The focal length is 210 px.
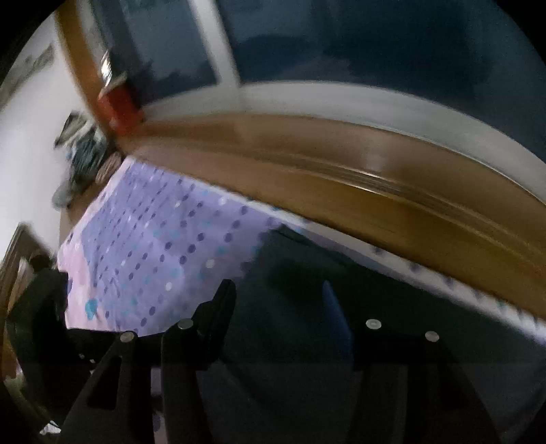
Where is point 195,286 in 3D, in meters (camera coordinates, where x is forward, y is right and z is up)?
(0.196, -0.081, -0.059)

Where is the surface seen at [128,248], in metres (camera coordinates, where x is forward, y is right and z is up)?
(0.256, -0.219, -0.031)

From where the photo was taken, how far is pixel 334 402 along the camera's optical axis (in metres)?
0.109

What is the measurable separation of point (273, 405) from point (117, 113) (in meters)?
0.839

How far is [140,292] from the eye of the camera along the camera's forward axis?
0.206m

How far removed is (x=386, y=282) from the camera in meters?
0.155

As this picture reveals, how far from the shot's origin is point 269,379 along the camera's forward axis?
132 millimetres

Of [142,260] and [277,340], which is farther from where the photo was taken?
[142,260]

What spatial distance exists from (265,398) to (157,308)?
0.145 m

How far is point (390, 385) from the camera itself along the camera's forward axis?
46 millimetres

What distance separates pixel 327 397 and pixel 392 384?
0.100 m

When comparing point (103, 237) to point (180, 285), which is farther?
point (103, 237)

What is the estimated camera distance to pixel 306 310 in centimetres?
16.0

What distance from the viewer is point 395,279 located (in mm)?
156

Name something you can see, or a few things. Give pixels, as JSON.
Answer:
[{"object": "dark garment", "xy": [341, 290]}, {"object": "sheet", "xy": [154, 246]}]

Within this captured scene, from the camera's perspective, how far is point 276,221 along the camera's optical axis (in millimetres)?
221

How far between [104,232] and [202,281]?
284 millimetres

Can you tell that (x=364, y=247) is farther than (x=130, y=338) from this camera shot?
Yes
